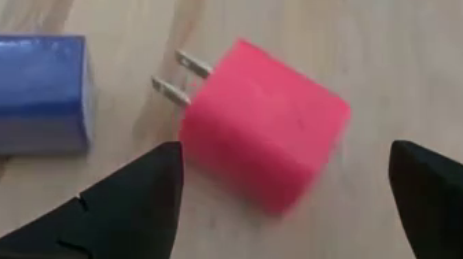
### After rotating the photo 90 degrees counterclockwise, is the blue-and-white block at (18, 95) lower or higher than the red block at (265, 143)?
Lower.

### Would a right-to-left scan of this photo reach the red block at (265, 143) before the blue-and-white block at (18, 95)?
Yes.

